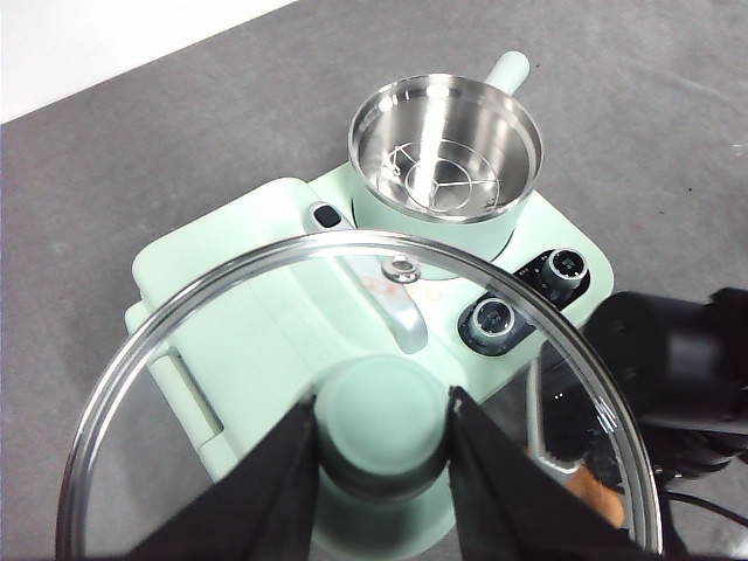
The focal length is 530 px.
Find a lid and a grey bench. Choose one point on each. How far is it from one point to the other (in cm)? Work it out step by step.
Lid: at (234, 350), depth ≈ 39.1 cm
Grey bench: at (140, 164), depth ≈ 58.1 cm
Difference across the image ≈ 23.6 cm
Depth difference = 58.1 - 39.1 = 19.0 cm
Distance = √(difference across the image² + depth difference²) = √(23.6² + 19.0²) = 30.3 cm
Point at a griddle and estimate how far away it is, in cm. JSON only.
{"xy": [251, 305], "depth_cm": 40.9}
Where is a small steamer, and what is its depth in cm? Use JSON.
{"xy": [444, 159], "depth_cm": 48.4}
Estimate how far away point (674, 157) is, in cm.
61.6
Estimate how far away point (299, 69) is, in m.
0.659
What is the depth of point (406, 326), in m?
0.373
